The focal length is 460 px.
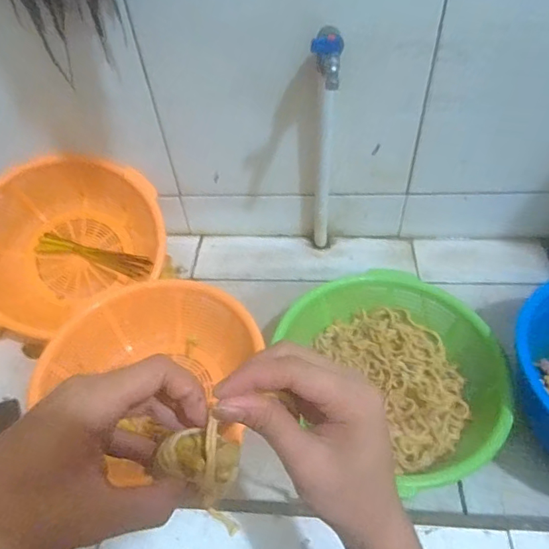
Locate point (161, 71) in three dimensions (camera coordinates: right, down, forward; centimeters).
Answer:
(-16.1, -28.9, 65.1)

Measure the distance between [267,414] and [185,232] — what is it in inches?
26.43

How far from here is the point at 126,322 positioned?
27.43 inches

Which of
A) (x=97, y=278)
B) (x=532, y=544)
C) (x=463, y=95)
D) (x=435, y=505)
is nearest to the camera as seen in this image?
(x=532, y=544)

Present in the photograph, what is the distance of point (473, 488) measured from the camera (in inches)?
22.12

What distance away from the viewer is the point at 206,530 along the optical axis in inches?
18.04

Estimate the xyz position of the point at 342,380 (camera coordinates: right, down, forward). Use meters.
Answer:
(0.035, 0.055, 0.239)

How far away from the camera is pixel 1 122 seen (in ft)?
2.74

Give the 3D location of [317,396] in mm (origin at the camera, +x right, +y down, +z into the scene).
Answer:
(22, 63, 236)

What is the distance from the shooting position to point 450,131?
0.69 m

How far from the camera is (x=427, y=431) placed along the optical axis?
0.55m

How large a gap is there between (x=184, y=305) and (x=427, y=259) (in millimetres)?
436

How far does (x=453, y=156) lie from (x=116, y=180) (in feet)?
1.81

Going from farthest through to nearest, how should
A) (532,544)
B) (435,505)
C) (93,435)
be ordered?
(435,505) > (532,544) > (93,435)

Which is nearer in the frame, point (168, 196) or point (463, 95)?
point (463, 95)

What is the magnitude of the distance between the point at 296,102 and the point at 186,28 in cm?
17.8

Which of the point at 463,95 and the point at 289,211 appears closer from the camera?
the point at 463,95

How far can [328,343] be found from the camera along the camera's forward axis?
0.67 meters

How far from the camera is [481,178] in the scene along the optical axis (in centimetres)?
74.9

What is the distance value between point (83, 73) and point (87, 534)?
0.61 meters

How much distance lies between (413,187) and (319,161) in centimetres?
18.0

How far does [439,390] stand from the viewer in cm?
58.7

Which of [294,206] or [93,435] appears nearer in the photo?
[93,435]
